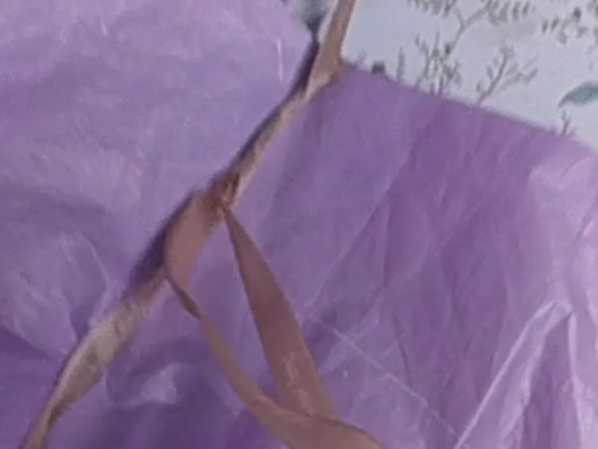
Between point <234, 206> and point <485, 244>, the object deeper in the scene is point <234, 206>.
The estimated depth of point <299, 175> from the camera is 22.8cm.
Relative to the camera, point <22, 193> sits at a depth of 20.0cm.
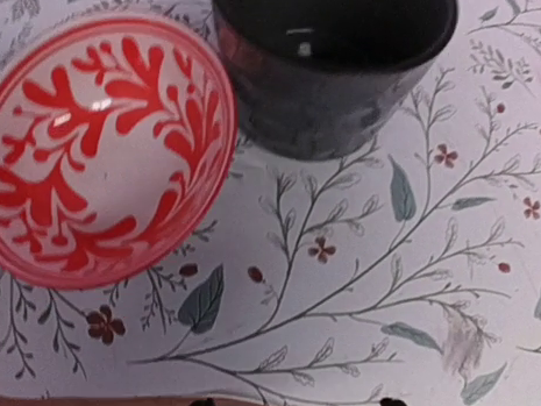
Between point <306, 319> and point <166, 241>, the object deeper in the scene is point <306, 319>.
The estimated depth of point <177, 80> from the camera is 16.6cm.
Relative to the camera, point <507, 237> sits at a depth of 18.9cm.
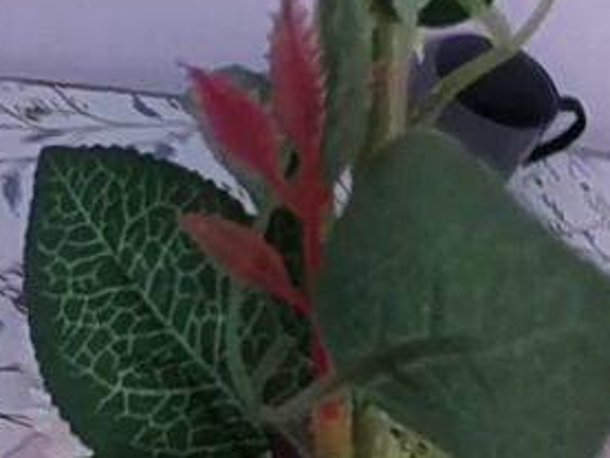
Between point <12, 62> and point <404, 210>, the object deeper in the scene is point <12, 62>.
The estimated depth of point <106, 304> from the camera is 9.9cm.
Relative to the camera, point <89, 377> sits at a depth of 10.0cm.
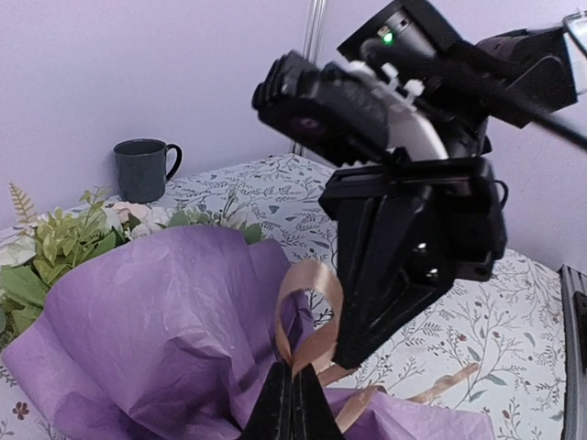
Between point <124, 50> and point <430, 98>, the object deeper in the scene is point <124, 50>.
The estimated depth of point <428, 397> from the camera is 23.6cm.
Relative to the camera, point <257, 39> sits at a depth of 60.8cm.
